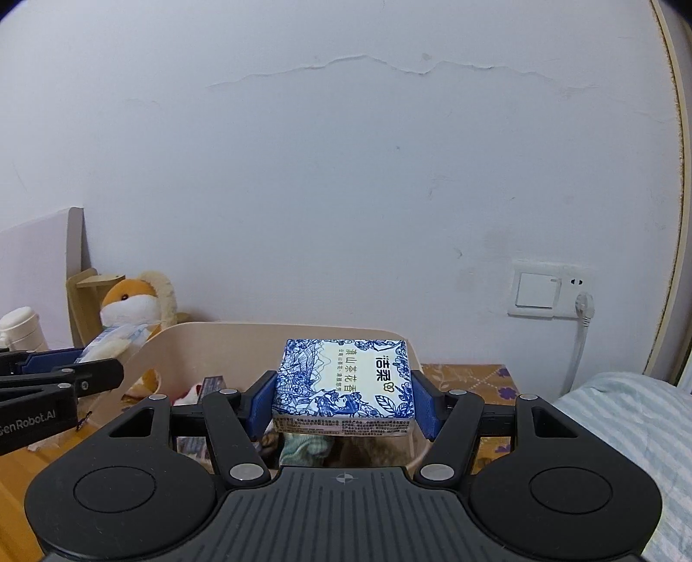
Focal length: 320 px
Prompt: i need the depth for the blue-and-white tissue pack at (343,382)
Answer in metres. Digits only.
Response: 0.130

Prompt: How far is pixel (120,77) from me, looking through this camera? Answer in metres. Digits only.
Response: 0.377

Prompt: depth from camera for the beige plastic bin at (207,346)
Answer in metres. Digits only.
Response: 0.379

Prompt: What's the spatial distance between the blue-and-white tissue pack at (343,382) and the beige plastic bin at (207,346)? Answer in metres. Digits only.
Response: 0.303

